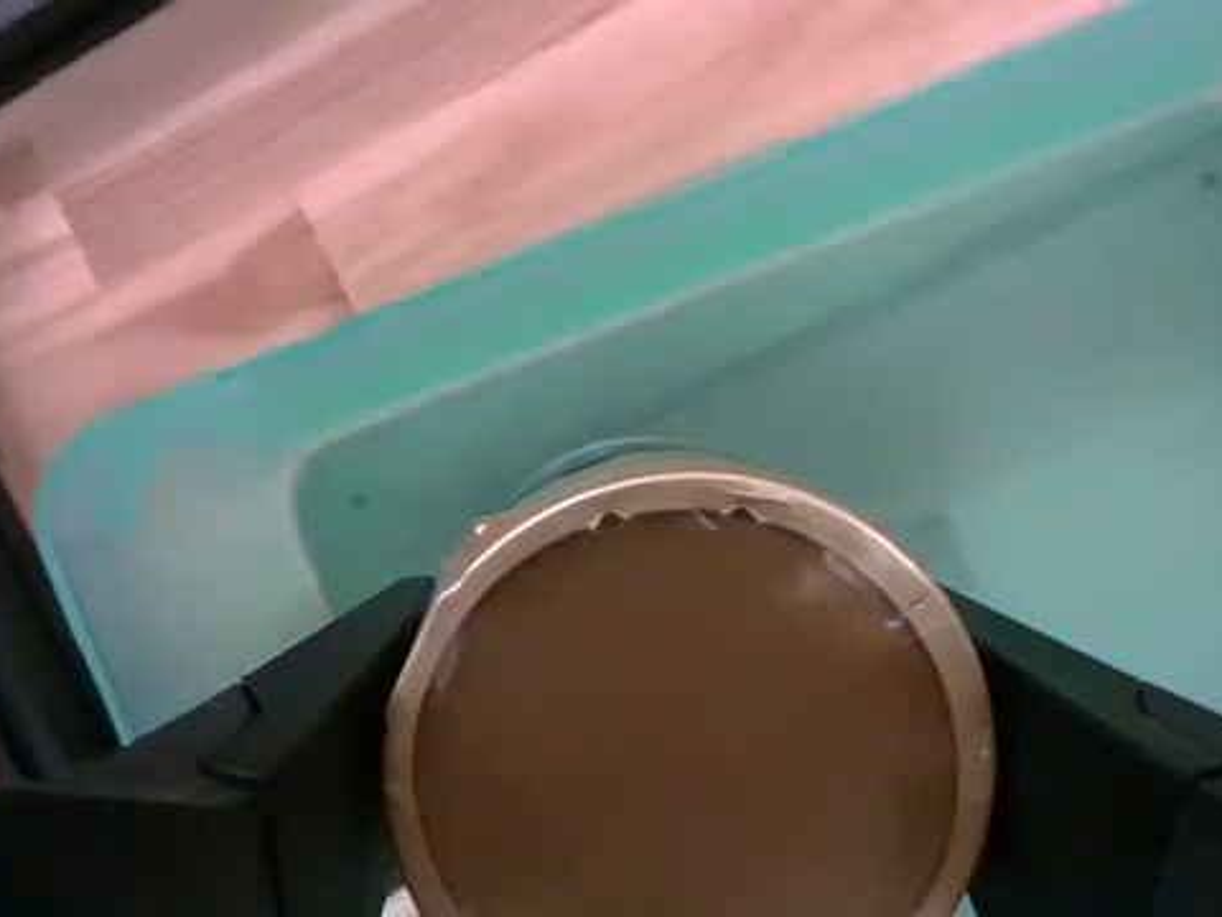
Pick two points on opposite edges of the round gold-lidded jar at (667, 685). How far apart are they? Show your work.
Physical span ≈ 5.6 cm
Endpoints: (395, 685), (986, 685)
Apparent span = 986 - 395 = 591 px
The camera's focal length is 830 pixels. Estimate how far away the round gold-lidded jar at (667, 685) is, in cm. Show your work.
Distance from the camera = focal length · physical span / apparent span = 830 · 5.6 / 591 = 7.9 cm
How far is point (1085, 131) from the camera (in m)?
0.173
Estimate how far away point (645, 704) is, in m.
0.077
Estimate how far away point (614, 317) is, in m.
0.186
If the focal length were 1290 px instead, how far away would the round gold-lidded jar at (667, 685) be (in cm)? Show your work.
Distance from the camera = focal length · physical span / apparent span = 1290 · 5.6 / 591 = 12.2 cm
